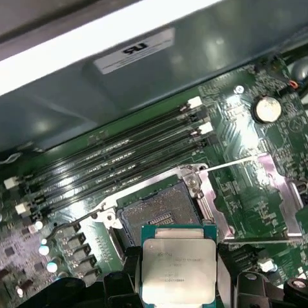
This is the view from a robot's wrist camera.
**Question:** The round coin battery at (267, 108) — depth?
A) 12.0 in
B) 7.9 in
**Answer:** B

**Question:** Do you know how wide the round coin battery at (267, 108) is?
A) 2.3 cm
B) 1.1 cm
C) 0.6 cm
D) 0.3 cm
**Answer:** A

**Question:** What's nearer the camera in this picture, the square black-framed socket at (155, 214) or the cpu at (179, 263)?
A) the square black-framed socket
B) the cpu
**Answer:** B

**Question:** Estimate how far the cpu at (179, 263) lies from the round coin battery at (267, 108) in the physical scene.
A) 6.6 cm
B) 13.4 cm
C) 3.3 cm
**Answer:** B

